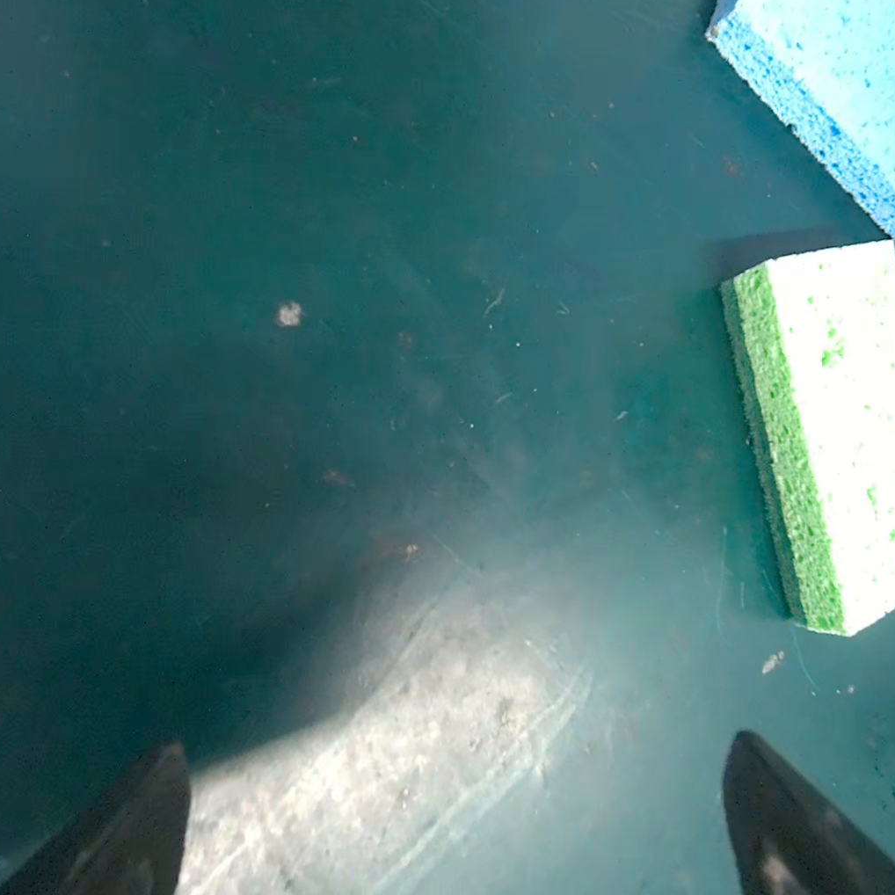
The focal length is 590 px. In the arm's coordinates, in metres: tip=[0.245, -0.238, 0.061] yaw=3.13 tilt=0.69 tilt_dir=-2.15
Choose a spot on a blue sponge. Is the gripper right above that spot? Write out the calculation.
Blue sponge: pixel (815, 28)
Where the gripper would land: (361, 669)
Error right in the picture ≈ 0.159 m
Error up in the picture ≈ 0.191 m
Picture right, in the arm's axes = (cos(yaw), sin(yaw)) = (cos(3.13), sin(3.13)) = (-1.000, 0.012)
Picture up, in the arm's axes = (-sin(yaw), cos(yaw)) = (-0.012, -1.000)
Move = error right × picture right + error up × picture up = 0.159 × (-1.000, 0.012) + 0.191 × (-0.012, -1.000) = (-0.161, -0.189) m
Target = tip + move = (0.245, -0.238) + (-0.161, -0.189) = (0.084, -0.427) m
Length of the move = √((-0.161)² + (-0.189)²) = 0.248 m
Lined up (within 0.02 m)? 0.248 ≥ 0.02, so no
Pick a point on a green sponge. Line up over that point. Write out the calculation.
Green sponge: pixel (815, 310)
Where the gripper would land: (361, 669)
Error right in the picture ≈ 0.140 m
Error up in the picture ≈ 0.092 m
Picture right, in the arm's axes = (cos(yaw), sin(yaw)) = (cos(3.13), sin(3.13)) = (-1.000, 0.012)
Picture up, in the arm's axes = (-sin(yaw), cos(yaw)) = (-0.012, -1.000)
Move = error right × picture right + error up × picture up = 0.140 × (-1.000, 0.012) + 0.092 × (-0.012, -1.000) = (-0.141, -0.090) m
Target = tip + move = (0.245, -0.238) + (-0.141, -0.090) = (0.104, -0.328) m
Length of the move = √((-0.141)² + (-0.090)²) = 0.167 m
Lined up before the move (within 0.02 m)? 0.167 ≥ 0.02, so no
